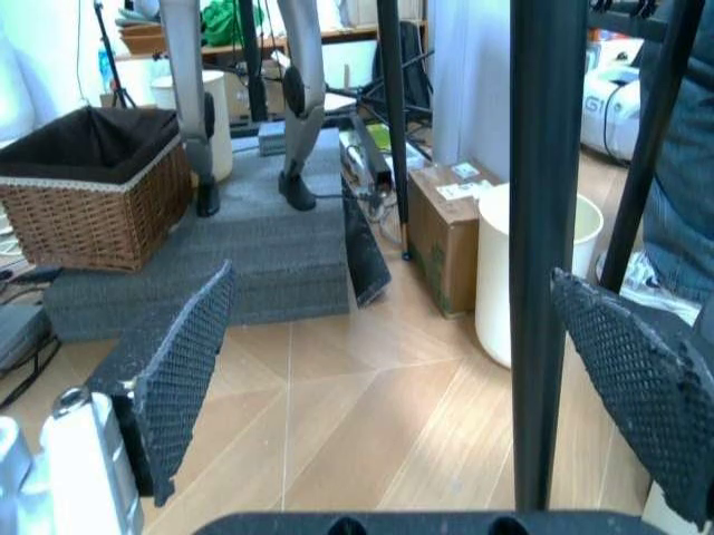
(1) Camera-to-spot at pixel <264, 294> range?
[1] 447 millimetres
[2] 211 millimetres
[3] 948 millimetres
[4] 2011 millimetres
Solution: [3]
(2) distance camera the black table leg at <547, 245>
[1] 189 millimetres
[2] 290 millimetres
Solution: [2]
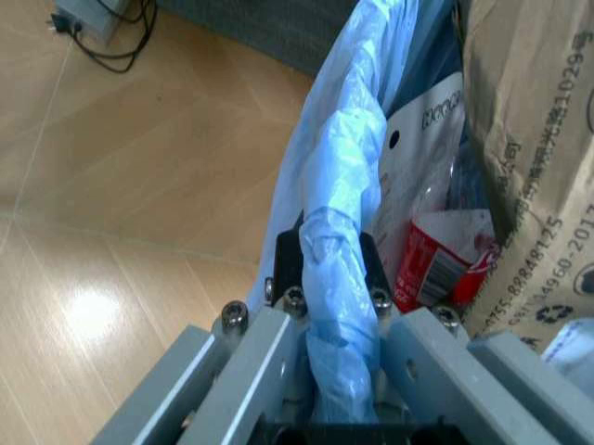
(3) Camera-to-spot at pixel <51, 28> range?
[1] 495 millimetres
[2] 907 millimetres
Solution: [2]
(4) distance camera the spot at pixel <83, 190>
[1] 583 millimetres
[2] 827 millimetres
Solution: [2]
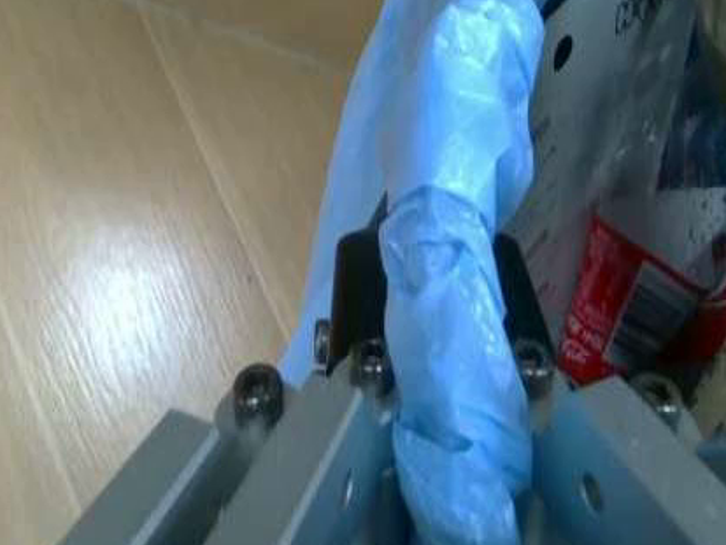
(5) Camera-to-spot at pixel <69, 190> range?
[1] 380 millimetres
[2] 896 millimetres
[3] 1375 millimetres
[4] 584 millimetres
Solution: [1]
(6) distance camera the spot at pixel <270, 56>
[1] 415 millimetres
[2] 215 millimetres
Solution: [1]
